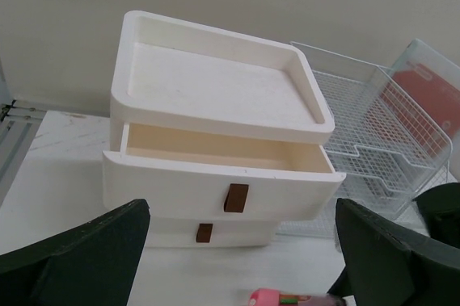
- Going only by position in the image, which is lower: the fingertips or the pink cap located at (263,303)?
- the pink cap located at (263,303)
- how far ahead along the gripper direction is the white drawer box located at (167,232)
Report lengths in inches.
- around 5.7 in
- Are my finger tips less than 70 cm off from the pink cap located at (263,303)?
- yep
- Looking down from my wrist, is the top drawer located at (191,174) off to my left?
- yep
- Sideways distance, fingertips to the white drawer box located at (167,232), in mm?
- 120 mm to the left
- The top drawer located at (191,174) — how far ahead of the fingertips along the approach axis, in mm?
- around 107 mm
